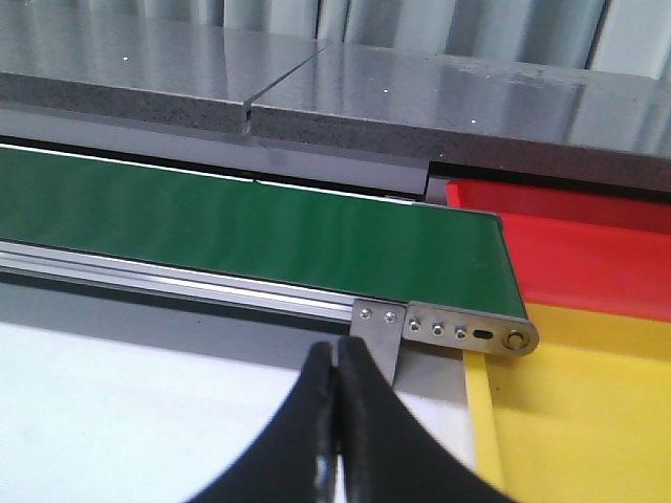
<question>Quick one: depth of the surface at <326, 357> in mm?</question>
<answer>102mm</answer>
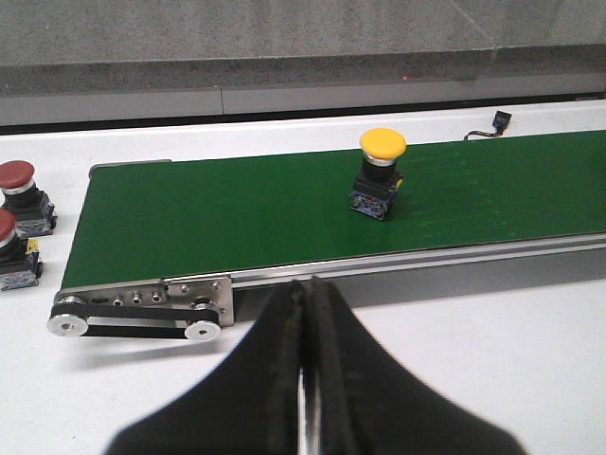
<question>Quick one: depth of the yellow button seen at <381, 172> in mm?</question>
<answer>386mm</answer>
